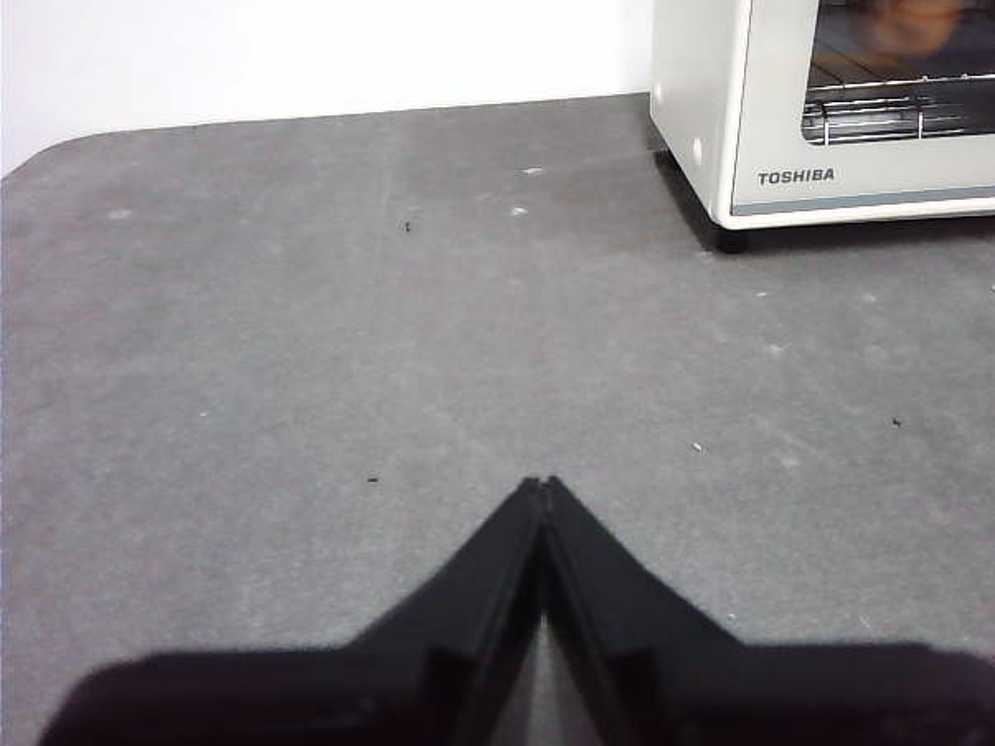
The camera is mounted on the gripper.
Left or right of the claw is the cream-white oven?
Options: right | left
right
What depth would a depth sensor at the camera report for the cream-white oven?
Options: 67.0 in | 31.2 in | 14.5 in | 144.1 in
14.5 in
